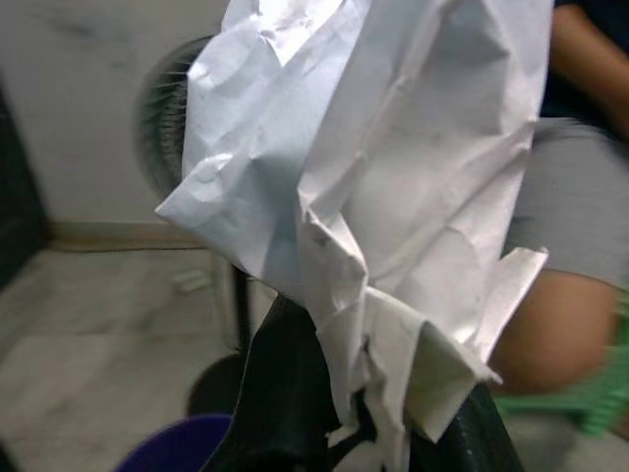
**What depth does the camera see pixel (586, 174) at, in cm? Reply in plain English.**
Along the camera's viewing axis, pixel (586, 174) is 56.3 cm out.

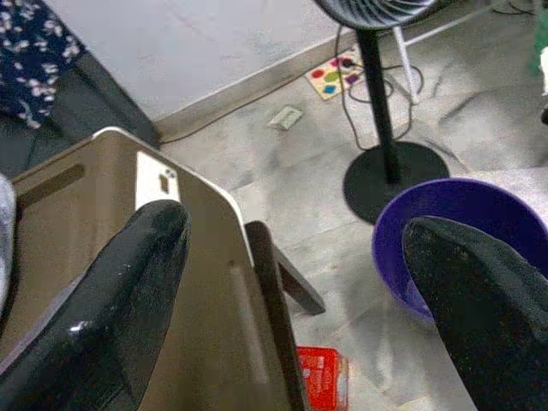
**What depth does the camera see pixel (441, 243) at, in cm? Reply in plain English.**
Along the camera's viewing axis, pixel (441, 243) is 8.4 cm out.

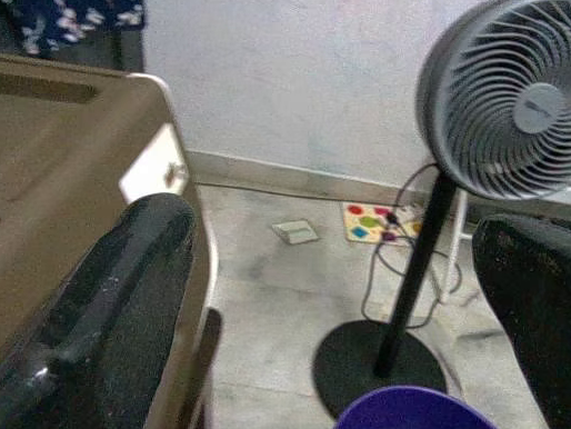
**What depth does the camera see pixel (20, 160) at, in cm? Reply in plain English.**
Along the camera's viewing axis, pixel (20, 160) is 26.5 cm out.

